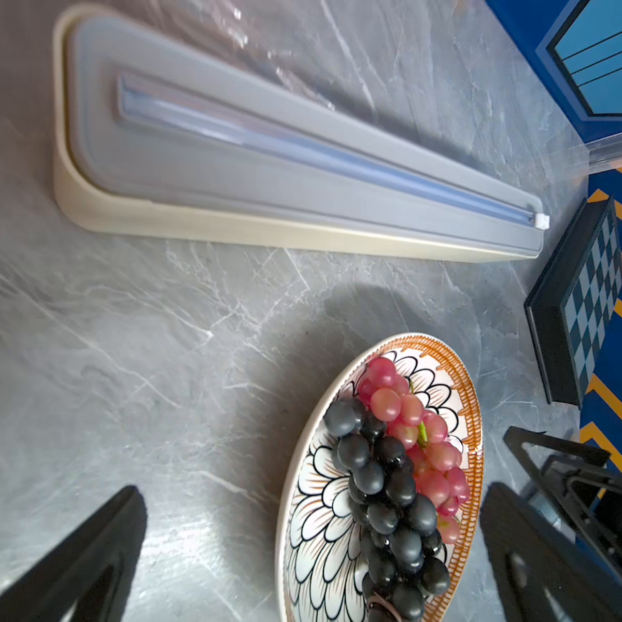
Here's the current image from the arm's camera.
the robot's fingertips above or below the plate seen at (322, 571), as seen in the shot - Above.
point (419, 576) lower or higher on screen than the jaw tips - Lower.
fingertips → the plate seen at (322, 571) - 158 mm.
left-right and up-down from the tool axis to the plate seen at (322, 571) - Right 3 mm, then down 146 mm.
